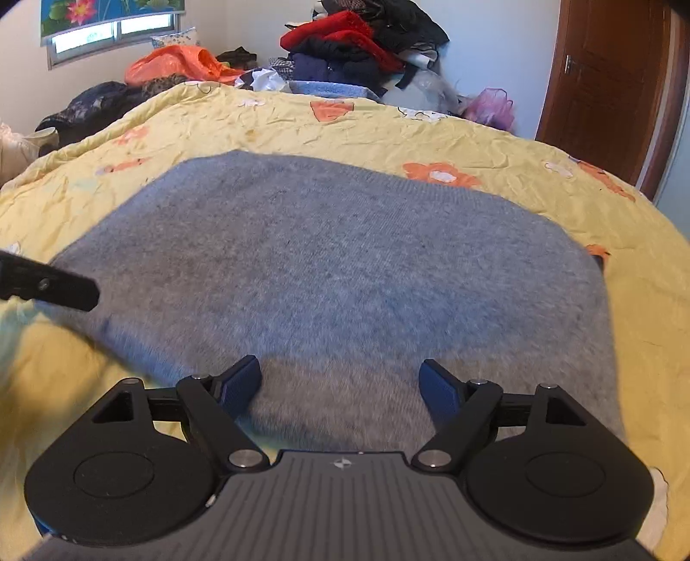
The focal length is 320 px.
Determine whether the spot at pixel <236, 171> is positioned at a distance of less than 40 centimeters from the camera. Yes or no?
Yes

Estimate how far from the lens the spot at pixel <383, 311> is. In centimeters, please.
17.0 centimeters

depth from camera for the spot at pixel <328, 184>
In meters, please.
0.253 meters

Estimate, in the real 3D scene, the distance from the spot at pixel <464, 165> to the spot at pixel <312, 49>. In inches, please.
59.1 inches

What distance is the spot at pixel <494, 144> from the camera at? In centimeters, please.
48.7 centimeters

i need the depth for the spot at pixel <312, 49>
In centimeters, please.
135.6 centimeters

